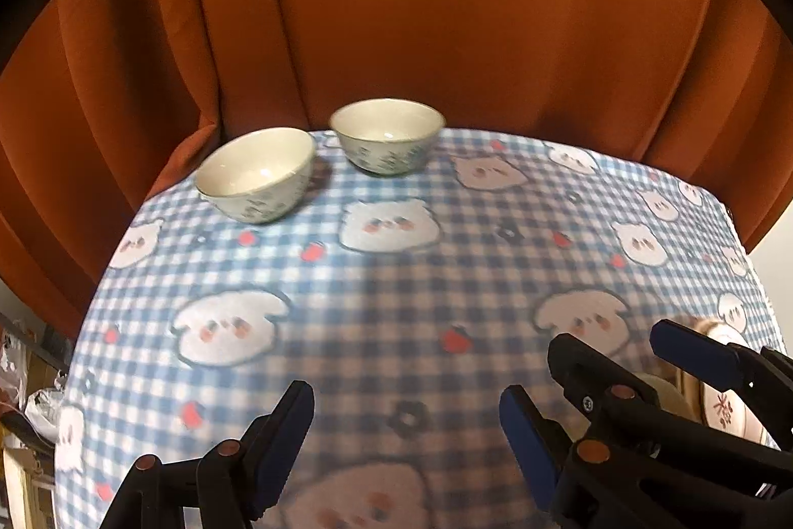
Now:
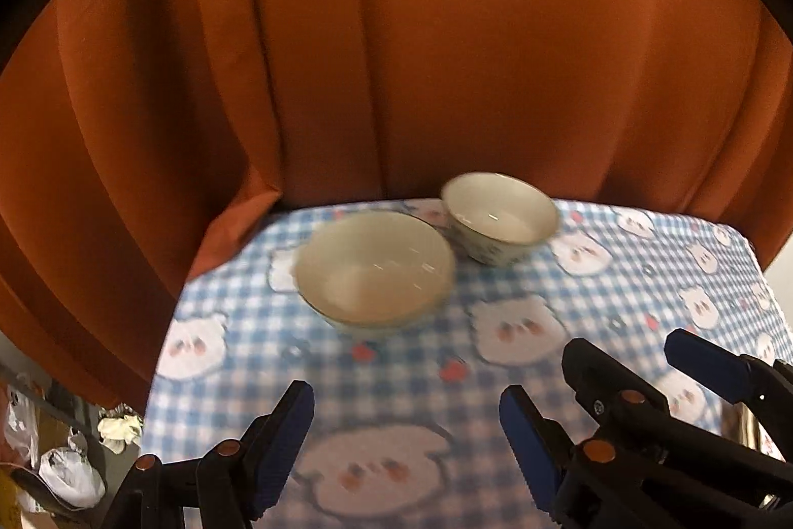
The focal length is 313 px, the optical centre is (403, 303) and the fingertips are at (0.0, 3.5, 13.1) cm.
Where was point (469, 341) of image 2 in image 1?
[335, 231]
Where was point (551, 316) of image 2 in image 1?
[429, 217]
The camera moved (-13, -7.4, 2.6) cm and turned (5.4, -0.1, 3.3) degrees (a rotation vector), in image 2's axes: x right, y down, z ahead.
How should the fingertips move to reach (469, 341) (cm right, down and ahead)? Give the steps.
Same point in image 1: (335, 231)
Lens distortion: small
With the camera's turn undone = (335, 231) rotated by (-5.4, 0.1, -3.3) degrees = (334, 265)
Parallax in x = 334 - 469 = -135 px
Pixels from centre = 334 - 403 = -69 px
Depth = (focal length * move right - pixels from centre * move ahead) / parallax = (313 * (-13) - (-69) * 2.6) / (-135) = (-4069 - (-179.4)) / (-135) = -3889.6 / (-135) = 28.8 cm
Right of the camera: about 6.2 cm
Down from the camera: about 3.6 cm
From the fingertips = (right, down, depth) - fingertips = (6.2, 3.6, 28.8) - (0.0, 3.5, 13.1) = (6.2, 0.1, 15.7) cm
Would the fingertips close on that exact spot? no
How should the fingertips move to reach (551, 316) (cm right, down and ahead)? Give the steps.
Same point in image 1: (429, 217)
Lens distortion: too large to triangulate
Depth: about 29.7 cm
Right of the camera: about 15.2 cm
Down from the camera: about 1.3 cm
From the fingertips = (right, down, depth) - fingertips = (15.2, 1.3, 29.7) - (0.0, 3.5, 13.1) = (15.2, -2.2, 16.6) cm
Would the fingertips close on that exact spot? no
